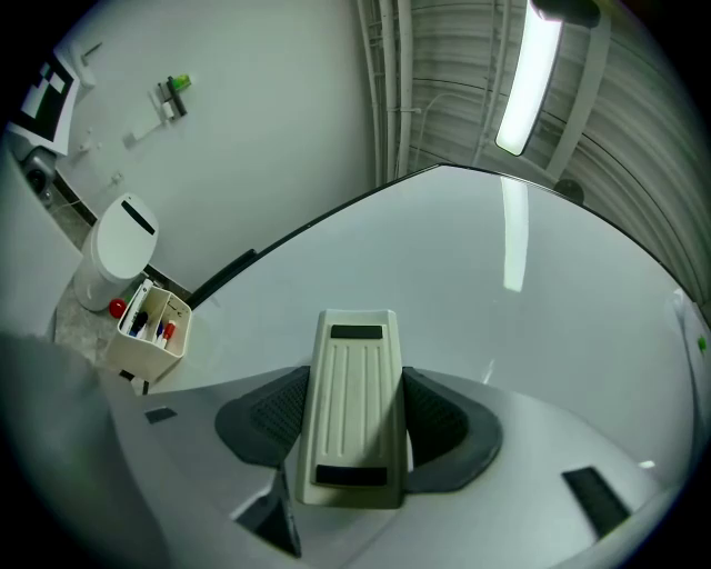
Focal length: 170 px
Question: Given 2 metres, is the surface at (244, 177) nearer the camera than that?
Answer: yes

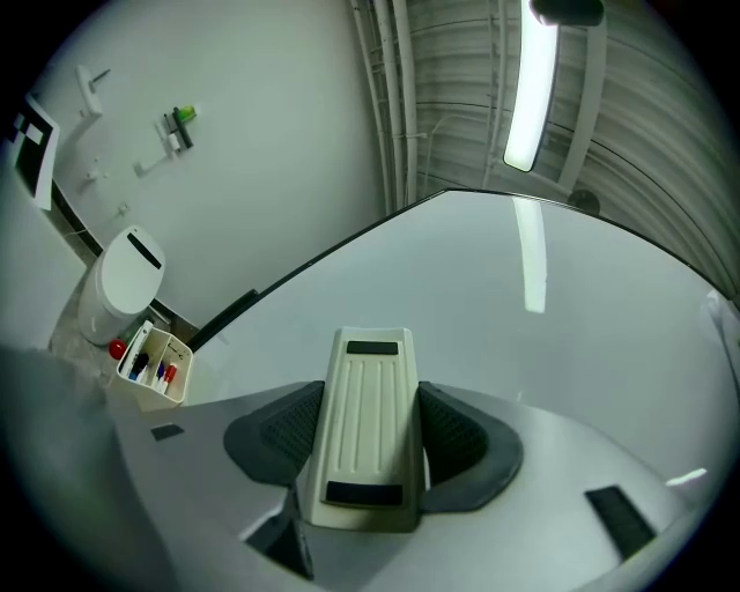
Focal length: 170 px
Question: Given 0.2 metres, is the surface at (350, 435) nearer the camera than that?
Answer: yes

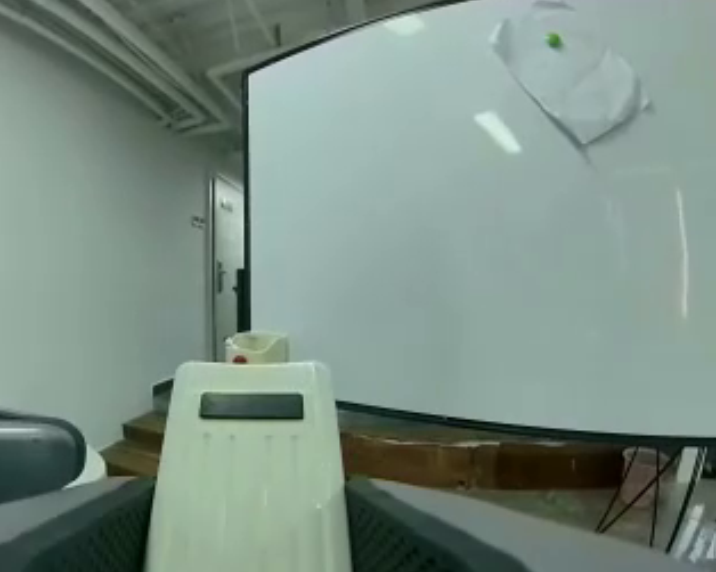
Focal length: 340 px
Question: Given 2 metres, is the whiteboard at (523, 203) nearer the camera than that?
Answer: yes

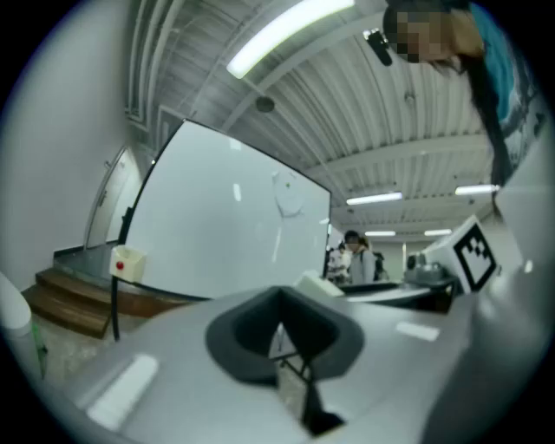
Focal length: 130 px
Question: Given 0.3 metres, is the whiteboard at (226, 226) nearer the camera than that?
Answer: no

